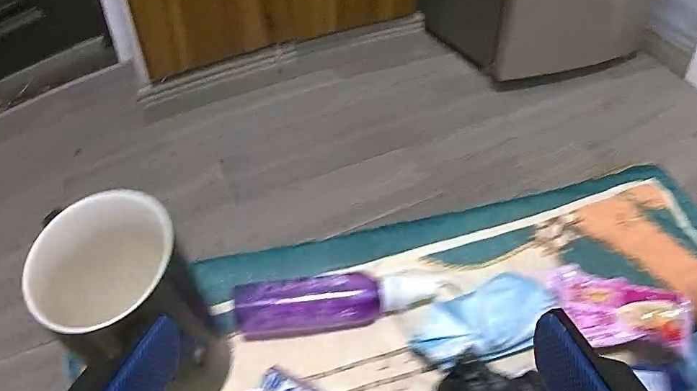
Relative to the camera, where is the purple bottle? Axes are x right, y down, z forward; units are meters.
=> [-0.015, 0.062, 0.256]
